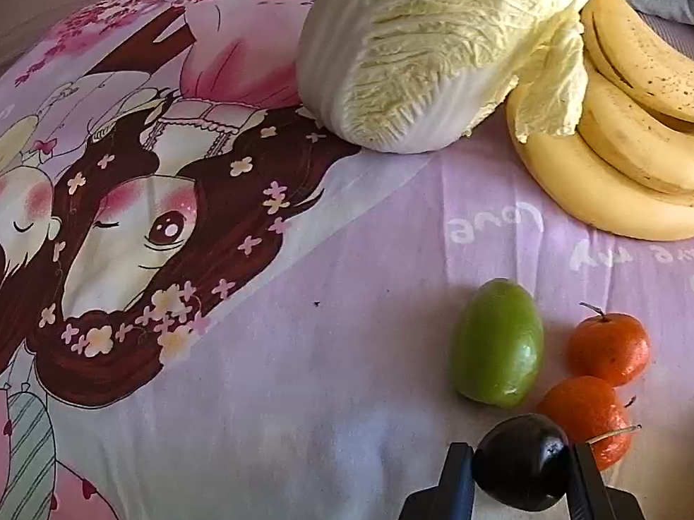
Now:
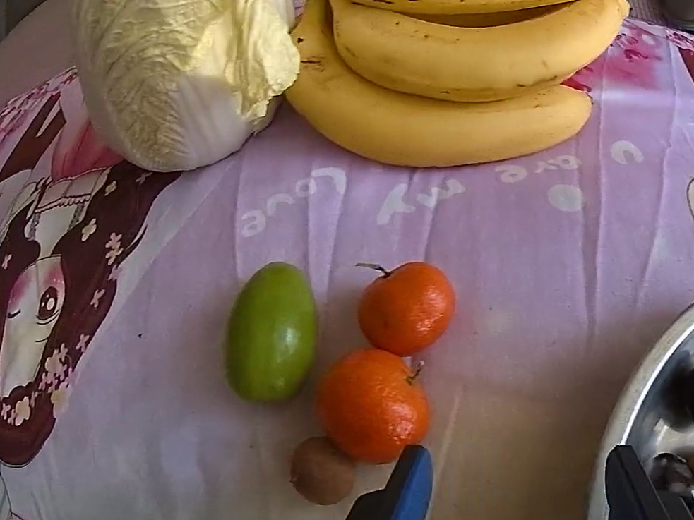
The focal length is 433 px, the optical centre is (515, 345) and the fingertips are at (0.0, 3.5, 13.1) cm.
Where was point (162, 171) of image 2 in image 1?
[351, 140]
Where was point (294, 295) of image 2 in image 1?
[535, 317]
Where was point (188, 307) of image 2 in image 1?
[385, 292]
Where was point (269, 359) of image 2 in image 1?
[506, 369]
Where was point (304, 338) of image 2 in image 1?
[536, 357]
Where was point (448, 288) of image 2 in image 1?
[648, 342]
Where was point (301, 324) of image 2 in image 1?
[535, 344]
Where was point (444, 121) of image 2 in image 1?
[634, 200]
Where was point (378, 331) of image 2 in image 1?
[602, 365]
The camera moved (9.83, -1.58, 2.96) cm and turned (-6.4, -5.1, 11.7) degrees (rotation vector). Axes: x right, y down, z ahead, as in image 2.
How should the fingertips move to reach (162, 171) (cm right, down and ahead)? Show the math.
In image 1: (351, 140)
Lens distortion: too large to triangulate
Estimated depth ~ 15.8 cm
Right of the camera ~ -18.7 cm
Down from the camera ~ -9.2 cm
From the fingertips = (right, down, depth) - fingertips = (-18.7, -9.2, 15.8) - (0.0, 3.5, 13.1) = (-18.7, -12.7, 2.7) cm
Between the fingers? no
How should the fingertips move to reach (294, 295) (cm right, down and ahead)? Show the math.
In image 1: (535, 317)
Lens distortion: too large to triangulate
Estimated depth ~ 14.1 cm
Right of the camera ~ -8.0 cm
Down from the camera ~ -1.8 cm
From the fingertips = (right, down, depth) - fingertips = (-8.0, -1.8, 14.1) - (0.0, 3.5, 13.1) = (-8.0, -5.3, 1.0) cm
Between the fingers? no
